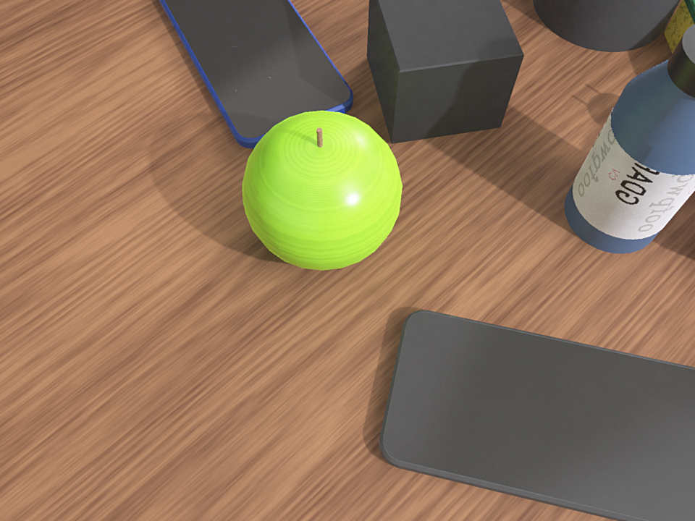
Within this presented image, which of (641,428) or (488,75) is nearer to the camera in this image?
(641,428)

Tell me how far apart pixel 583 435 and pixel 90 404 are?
22.2 cm

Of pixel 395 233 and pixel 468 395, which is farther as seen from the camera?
pixel 395 233

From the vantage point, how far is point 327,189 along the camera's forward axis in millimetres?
273

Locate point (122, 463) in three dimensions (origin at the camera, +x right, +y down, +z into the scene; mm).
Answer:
(-99, 89, 282)

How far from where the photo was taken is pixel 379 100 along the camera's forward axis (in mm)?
380

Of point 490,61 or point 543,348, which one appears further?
point 490,61

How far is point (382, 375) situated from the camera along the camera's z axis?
0.302 meters

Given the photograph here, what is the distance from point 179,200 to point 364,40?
0.520 ft

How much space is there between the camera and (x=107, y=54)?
1.310 ft

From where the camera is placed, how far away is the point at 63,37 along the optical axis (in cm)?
40.6

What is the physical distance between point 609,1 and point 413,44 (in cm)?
13.3

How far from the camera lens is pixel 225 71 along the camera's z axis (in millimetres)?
382

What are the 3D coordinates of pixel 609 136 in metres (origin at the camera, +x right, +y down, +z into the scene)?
(0.117, -0.056, 0.288)

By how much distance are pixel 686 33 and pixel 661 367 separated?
14.6 centimetres

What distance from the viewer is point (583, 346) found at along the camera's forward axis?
0.301 metres

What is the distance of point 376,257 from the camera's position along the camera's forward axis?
332mm
